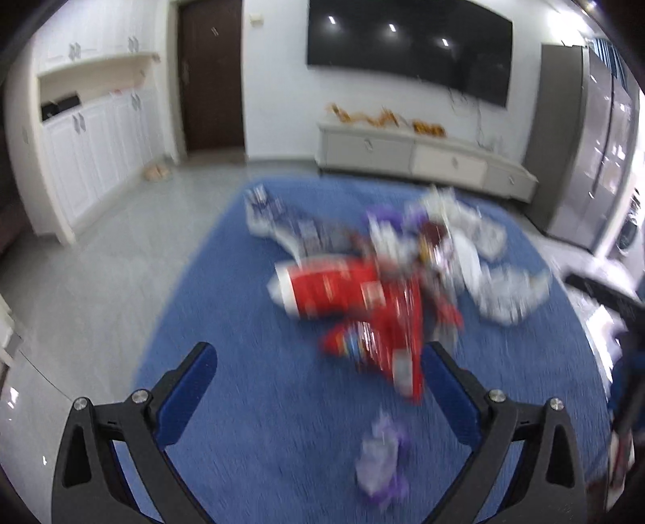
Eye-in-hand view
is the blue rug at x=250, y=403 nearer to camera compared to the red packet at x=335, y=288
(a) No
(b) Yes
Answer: b
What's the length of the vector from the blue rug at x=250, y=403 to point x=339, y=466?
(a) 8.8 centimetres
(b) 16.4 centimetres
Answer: a
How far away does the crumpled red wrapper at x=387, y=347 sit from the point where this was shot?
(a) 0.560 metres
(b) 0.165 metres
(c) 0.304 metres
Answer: b
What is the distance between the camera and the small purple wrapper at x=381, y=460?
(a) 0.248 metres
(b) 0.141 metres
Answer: b
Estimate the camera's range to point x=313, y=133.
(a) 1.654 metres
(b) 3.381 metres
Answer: a
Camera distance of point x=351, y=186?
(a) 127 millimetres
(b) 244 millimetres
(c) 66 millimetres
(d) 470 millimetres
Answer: d
